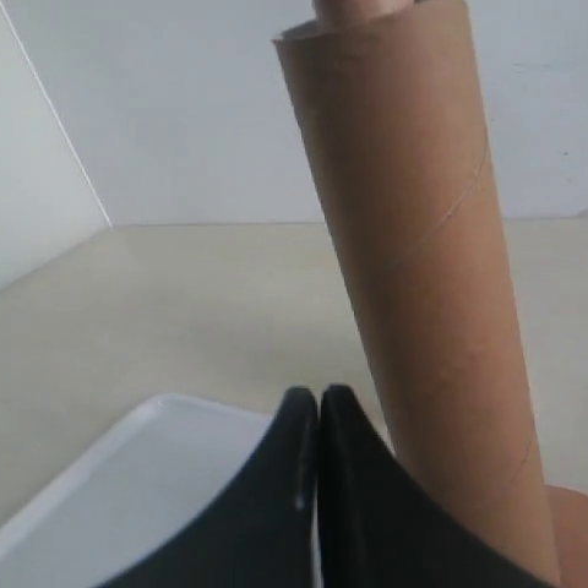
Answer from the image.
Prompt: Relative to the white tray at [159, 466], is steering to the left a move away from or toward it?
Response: Toward.

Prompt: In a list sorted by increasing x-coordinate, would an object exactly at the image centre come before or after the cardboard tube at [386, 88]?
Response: Before.

